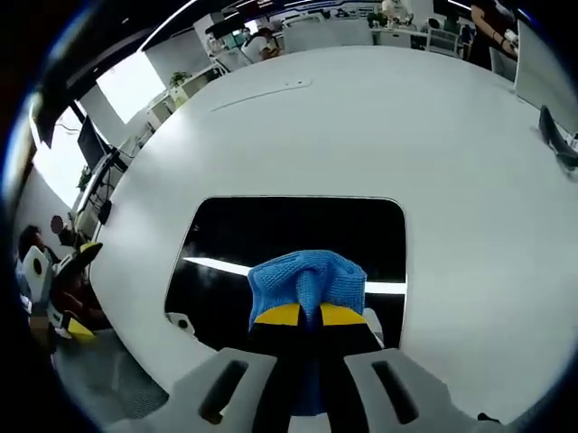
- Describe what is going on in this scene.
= A gripper with yellow-tipped fingers is holding a blue cloth over a glossy black rectangular panel on a white table. The view is a wide, curved one of an office-like room. People, plants and other desks can be seen in the background.
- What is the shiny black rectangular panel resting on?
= The shiny black panel is resting on the white table.
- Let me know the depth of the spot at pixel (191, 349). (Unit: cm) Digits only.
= 13.6
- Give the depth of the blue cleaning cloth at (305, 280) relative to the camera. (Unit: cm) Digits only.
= 10.7
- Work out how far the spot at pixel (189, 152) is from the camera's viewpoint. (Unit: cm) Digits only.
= 33.0
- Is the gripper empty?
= No, it isn't.
